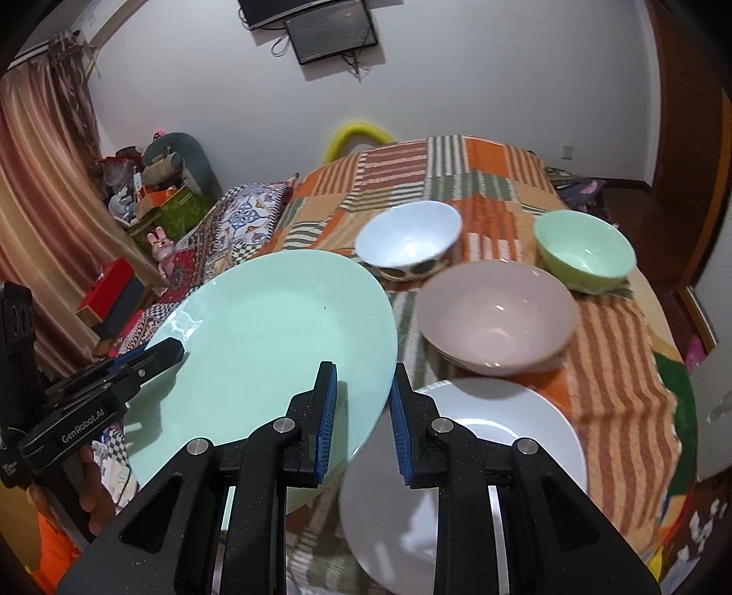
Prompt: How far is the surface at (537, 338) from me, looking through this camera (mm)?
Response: 234 mm

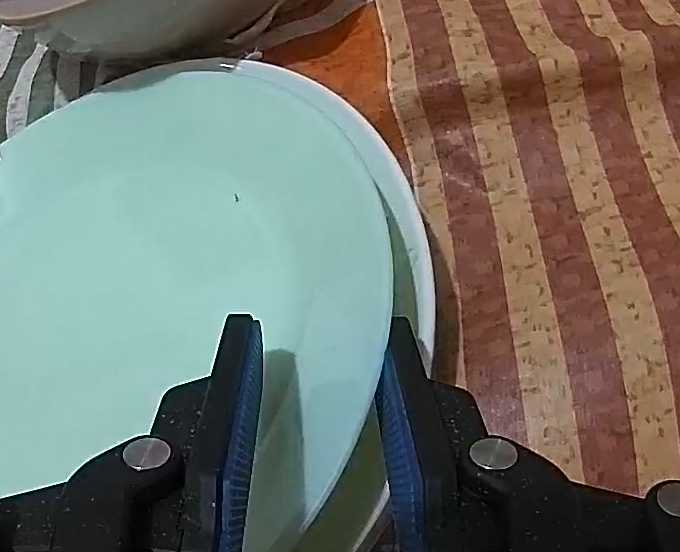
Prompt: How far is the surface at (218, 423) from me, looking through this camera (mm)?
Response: 89 mm

